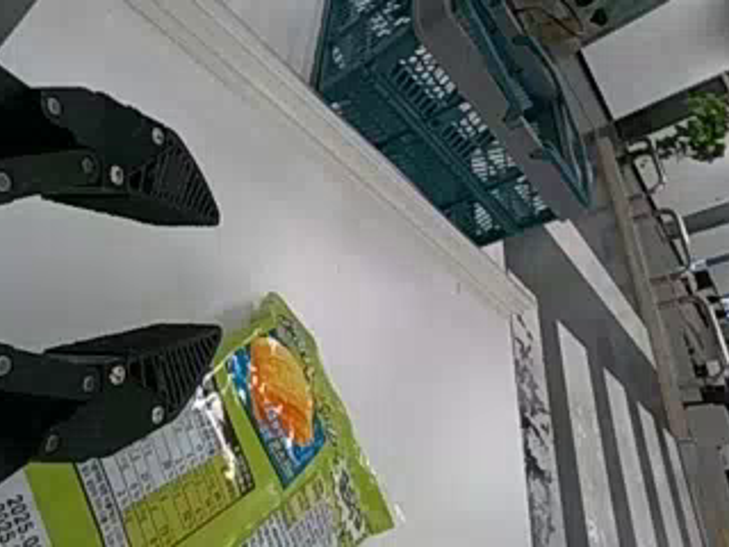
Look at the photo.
**How much extra distance from the camera does point (108, 69) have compared with point (92, 297) in centimeters? Reply in plain English.**
4.7 cm more distance.

**how much further is point (620, 263) than point (572, 358) from the cam
I need it in centimeters. Reply in plain English.**
It's 282.8 cm deeper.

**Find how much deeper point (618, 377) is than point (552, 158) in this image. I need it in centimeters. Reply in plain English.**
Approximately 371.1 cm.

**Compute the depth of point (493, 470) in camera coordinates. I need it in centimeters. Reply in plain English.**
I'd say 51.4 cm.

